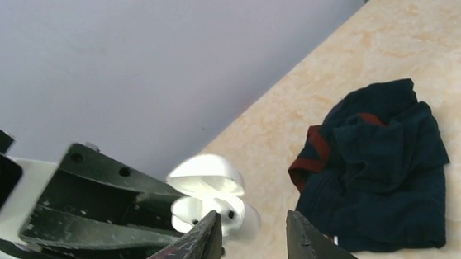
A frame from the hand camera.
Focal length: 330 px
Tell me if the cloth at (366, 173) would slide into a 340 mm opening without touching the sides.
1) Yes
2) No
1)
